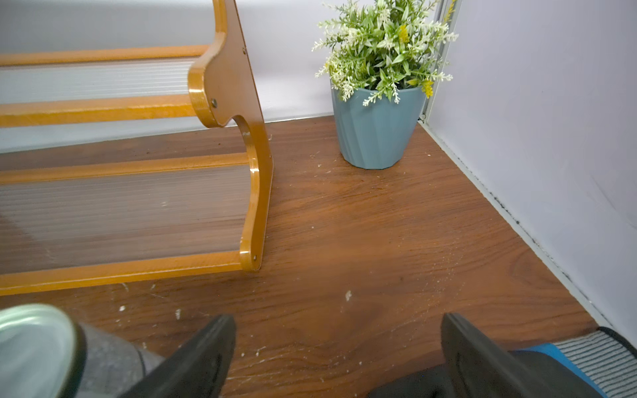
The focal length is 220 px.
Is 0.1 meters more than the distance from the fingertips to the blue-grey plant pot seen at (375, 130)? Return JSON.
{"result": false}

